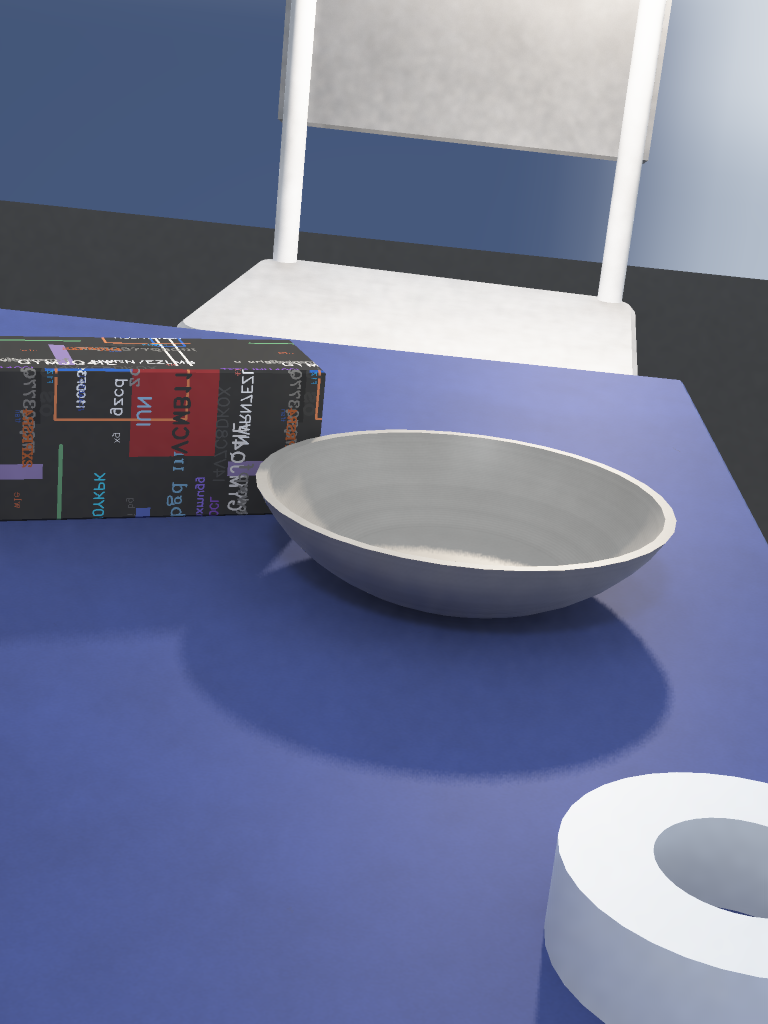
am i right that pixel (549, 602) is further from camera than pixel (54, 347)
No
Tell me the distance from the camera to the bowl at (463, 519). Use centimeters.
47.0
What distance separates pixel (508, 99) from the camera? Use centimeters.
173.2
